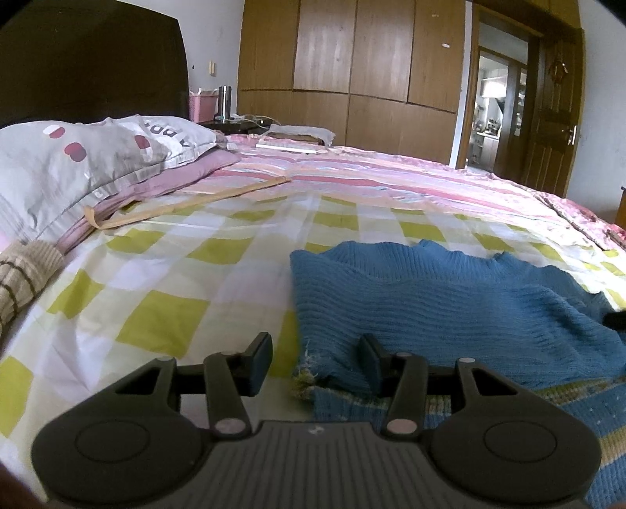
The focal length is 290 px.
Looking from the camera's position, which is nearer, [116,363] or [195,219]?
[116,363]

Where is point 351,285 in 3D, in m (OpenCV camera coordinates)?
(0.026, 0.009, 0.202)

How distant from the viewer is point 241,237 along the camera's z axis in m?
0.31

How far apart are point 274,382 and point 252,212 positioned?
28.9 cm

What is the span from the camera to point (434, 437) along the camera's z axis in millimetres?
53

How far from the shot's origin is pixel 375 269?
248 mm

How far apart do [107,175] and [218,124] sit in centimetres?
104.8

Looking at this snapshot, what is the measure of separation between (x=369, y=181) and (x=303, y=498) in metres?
0.65

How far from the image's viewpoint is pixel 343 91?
1844mm

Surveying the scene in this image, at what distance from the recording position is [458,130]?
6.497 ft

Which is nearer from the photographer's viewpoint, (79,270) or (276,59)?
(79,270)

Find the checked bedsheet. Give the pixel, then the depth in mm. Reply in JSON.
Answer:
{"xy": [164, 281], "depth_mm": 226}

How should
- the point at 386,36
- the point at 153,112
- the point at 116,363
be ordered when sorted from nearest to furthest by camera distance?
the point at 116,363, the point at 153,112, the point at 386,36

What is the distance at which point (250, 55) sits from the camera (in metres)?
1.74

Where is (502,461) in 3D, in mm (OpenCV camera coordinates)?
(39, 39, 41)

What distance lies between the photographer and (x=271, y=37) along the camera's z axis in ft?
5.43

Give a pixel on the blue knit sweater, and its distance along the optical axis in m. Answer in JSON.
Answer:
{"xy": [450, 305], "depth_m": 0.191}

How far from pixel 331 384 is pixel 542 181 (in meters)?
3.07

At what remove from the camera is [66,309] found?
0.17 meters
